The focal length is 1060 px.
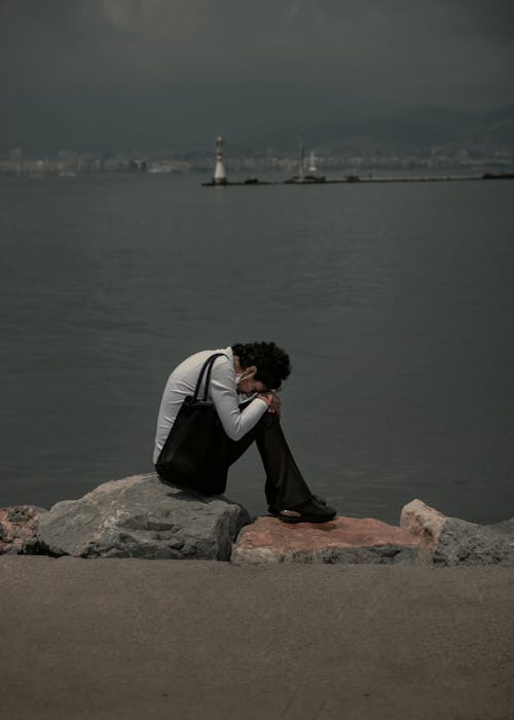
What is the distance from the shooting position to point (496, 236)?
1693 inches

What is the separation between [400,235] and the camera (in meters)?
43.6

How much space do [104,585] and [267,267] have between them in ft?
85.4

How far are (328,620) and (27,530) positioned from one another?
143 cm

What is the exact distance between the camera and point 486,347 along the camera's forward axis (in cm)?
1428

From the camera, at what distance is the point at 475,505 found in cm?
716

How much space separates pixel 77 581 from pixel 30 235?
43.0 metres

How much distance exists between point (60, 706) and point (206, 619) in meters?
0.66

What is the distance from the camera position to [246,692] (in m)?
2.80

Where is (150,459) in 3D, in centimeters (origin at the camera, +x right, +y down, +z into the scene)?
(-82, 76, 816)

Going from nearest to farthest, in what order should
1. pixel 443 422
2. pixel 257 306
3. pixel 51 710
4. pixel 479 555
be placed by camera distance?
pixel 51 710, pixel 479 555, pixel 443 422, pixel 257 306

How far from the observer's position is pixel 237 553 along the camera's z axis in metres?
3.88

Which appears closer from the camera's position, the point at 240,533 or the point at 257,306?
the point at 240,533

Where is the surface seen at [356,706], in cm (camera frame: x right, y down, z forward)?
(25, 89, 272)

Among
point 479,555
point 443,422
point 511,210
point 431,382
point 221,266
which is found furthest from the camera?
point 511,210

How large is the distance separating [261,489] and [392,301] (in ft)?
46.5

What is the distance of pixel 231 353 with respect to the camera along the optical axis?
165 inches

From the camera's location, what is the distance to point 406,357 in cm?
1327

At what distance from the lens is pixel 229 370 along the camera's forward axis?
4.11 m

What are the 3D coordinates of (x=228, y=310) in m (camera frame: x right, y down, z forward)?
(-0.52, -0.92, 19.53)

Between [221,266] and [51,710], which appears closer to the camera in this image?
[51,710]

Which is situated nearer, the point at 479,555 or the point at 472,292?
the point at 479,555

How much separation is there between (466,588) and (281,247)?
34.5m
